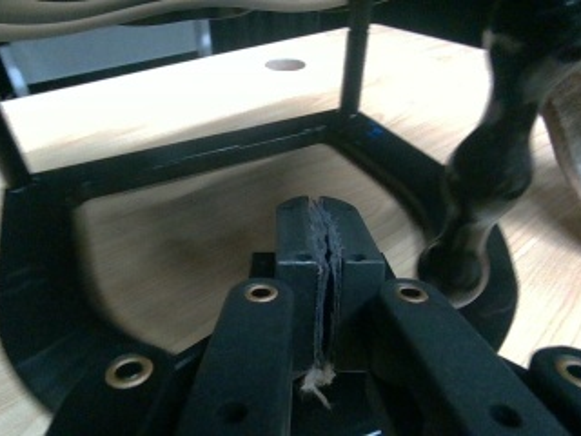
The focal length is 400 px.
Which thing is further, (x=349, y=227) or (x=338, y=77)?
(x=338, y=77)

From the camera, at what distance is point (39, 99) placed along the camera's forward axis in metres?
0.383

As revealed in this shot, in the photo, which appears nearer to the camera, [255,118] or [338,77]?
[255,118]

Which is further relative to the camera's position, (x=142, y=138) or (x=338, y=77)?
(x=338, y=77)

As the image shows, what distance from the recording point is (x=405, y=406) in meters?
0.067

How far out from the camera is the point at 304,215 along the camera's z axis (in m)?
0.100

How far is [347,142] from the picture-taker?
0.306m

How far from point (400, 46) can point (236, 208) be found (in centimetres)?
41.1

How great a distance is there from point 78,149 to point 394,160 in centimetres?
24.2

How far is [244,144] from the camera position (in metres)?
0.302

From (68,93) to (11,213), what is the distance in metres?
0.227

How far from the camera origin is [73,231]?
0.737ft

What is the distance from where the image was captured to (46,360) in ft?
0.491

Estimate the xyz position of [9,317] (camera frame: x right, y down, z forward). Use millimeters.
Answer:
(-121, 43, 165)

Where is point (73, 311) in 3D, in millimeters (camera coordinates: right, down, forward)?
(-96, 41, 170)

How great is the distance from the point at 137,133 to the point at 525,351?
1.005 feet

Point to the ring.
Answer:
(35,300)

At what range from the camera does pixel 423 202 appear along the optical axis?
0.247 m
